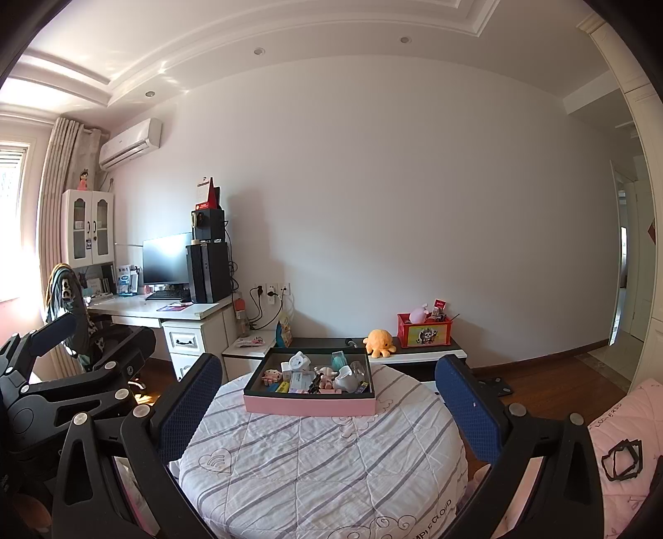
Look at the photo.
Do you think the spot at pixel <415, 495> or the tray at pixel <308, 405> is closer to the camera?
That would be the spot at pixel <415, 495>.
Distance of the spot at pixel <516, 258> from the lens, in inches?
That's 60.8 inches.
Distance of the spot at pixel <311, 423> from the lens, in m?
That's 0.462 meters.
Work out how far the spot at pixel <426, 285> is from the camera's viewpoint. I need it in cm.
Approximately 163.8 centimeters.
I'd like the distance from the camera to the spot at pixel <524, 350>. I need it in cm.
162.7 centimeters or so.
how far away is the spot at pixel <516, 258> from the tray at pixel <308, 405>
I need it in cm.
That's roughly 187.0 centimeters.
